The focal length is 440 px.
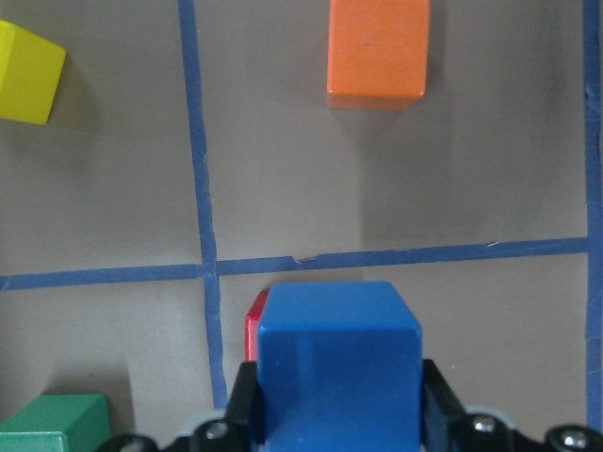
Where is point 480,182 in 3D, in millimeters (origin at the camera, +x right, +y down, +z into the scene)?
(110, -27, 271)

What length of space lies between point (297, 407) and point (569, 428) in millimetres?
74

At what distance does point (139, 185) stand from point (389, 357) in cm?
20.7

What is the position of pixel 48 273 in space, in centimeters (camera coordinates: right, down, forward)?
(-16.9, 3.1, 28.9)

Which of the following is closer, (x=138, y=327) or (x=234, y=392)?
(x=234, y=392)

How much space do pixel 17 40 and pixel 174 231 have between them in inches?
5.23

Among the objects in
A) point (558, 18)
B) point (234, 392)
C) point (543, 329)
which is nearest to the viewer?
point (234, 392)

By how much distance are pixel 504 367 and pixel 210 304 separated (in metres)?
0.195

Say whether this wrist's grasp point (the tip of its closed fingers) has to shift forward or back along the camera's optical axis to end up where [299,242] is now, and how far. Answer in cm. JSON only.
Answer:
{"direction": "forward", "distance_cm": 12.0}

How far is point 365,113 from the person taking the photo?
269 mm

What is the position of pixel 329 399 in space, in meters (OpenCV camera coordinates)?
(0.008, 0.054, 0.137)

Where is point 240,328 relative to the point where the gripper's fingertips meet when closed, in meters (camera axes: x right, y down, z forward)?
(-0.053, 0.010, 0.128)

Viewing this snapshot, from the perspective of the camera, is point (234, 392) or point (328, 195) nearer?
point (234, 392)

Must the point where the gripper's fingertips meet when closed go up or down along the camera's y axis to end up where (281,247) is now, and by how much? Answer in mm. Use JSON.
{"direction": "up", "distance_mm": 44}

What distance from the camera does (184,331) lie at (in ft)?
0.951

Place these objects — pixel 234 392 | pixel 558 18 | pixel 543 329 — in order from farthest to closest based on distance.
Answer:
pixel 543 329, pixel 558 18, pixel 234 392

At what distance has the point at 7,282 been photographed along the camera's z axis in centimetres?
29.1

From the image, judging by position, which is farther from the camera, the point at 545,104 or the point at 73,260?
the point at 73,260

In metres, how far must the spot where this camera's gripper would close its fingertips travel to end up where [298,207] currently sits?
0.137

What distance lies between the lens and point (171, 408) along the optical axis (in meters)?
0.296

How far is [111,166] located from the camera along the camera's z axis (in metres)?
0.279

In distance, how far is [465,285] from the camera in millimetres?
279

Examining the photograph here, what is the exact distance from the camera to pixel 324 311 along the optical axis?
0.144 metres

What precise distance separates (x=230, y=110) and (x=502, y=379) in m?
0.245

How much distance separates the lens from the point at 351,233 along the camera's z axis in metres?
0.278

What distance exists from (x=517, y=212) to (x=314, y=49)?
0.527 ft

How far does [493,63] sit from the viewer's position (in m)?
0.263
